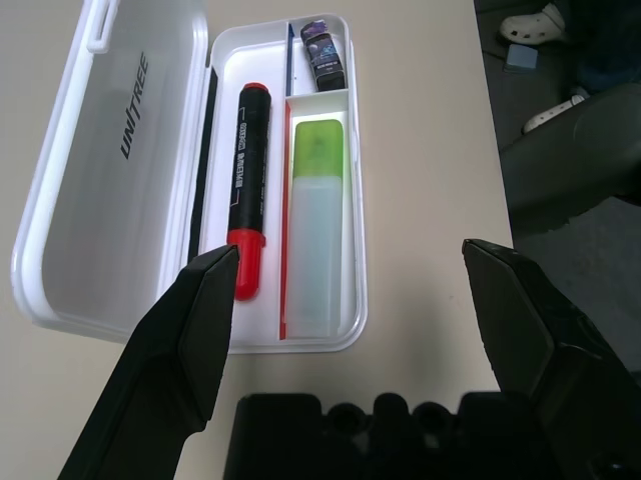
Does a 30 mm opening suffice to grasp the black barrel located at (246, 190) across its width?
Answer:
yes
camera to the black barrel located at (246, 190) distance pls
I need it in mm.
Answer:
205 mm
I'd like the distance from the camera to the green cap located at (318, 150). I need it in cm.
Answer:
21.5 cm
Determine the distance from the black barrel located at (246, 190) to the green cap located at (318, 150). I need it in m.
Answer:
0.045 m
